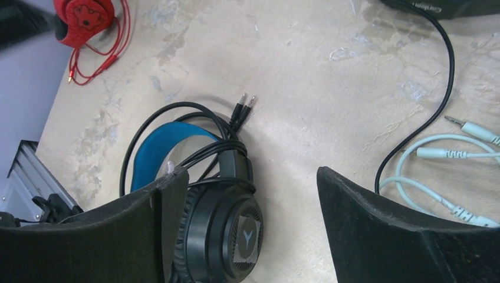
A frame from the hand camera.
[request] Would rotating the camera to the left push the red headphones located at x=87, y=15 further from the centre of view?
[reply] no
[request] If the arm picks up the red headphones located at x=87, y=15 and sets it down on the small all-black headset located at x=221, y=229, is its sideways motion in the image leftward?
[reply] no
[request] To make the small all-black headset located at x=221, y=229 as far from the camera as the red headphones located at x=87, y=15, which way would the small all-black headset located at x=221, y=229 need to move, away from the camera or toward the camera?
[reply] away from the camera
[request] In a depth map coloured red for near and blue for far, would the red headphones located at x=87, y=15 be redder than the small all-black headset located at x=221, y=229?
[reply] no
